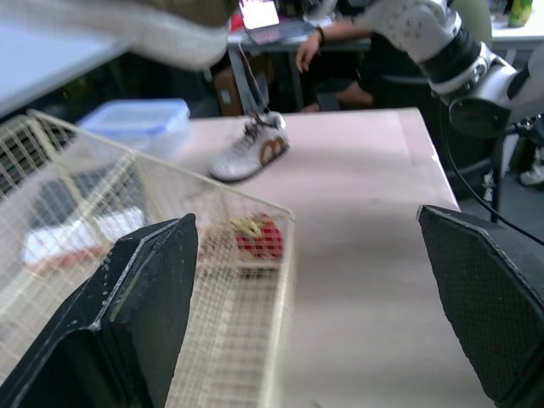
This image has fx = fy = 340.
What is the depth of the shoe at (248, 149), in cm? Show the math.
True size ≈ 6.1 cm
Endpoints: (240, 139), (263, 168)
Apparent size = √((263 - 240)² + (168 - 139)²) = 37 px
Depth = focal length · true size / apparent size = 340 · 6.1 / 37 = 56.1 cm
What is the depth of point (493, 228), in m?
0.07
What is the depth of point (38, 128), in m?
0.28
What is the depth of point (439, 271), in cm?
9.2
